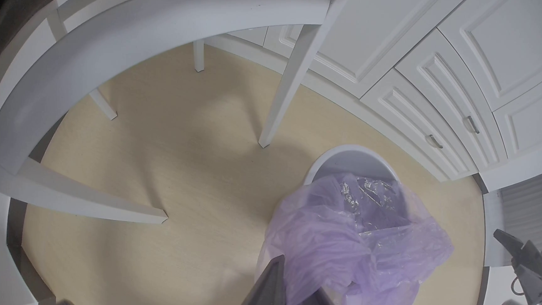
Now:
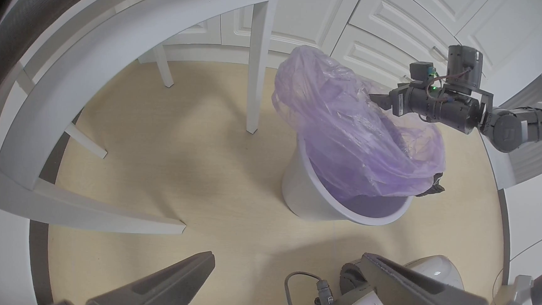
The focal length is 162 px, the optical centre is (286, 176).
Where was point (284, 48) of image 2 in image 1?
[323, 71]
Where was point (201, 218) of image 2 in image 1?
[185, 215]
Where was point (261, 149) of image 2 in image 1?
[266, 166]
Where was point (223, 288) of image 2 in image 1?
[184, 289]
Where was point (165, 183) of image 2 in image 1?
[161, 168]
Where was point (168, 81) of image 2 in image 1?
[199, 65]
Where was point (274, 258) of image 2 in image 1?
[243, 278]
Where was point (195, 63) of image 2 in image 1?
[231, 56]
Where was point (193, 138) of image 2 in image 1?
[203, 133]
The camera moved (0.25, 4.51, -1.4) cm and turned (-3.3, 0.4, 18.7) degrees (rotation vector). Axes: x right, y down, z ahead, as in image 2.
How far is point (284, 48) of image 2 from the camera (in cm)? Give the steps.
Match in image 1: (323, 71)
Lens distortion: too large to triangulate
Depth by eye ≈ 49.0 cm
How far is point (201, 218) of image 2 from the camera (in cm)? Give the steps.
Match in image 1: (185, 215)
Lens distortion: too large to triangulate
Depth by eye ≈ 36.5 cm
